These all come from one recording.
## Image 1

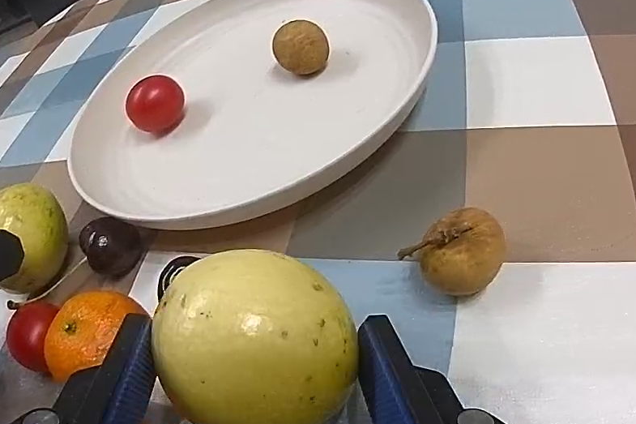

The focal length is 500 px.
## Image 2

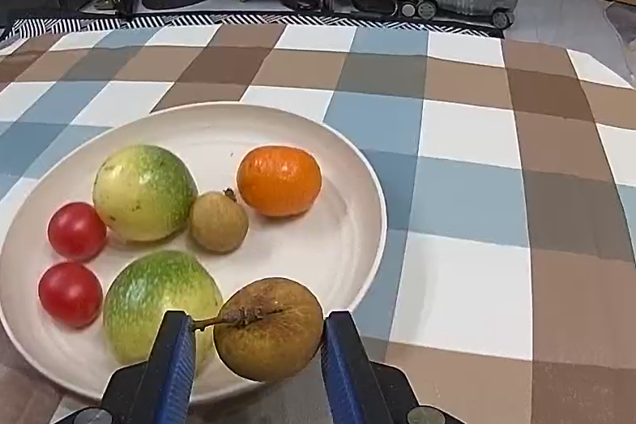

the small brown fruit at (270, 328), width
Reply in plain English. Looks like 2.7 cm.
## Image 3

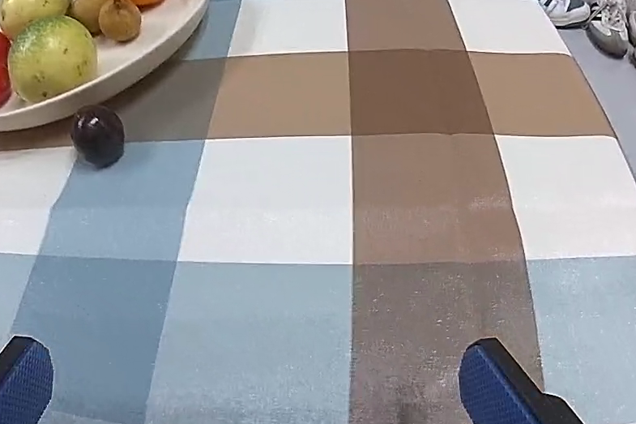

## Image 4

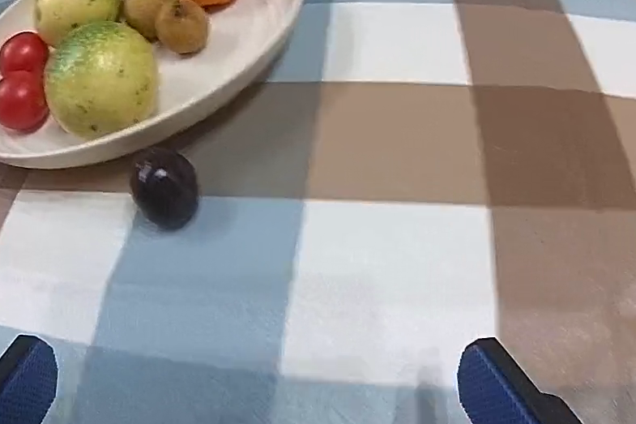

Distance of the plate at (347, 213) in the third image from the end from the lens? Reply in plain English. About 25.0 cm.
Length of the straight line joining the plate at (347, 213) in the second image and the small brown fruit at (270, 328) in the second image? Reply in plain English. I get 14.7 cm.
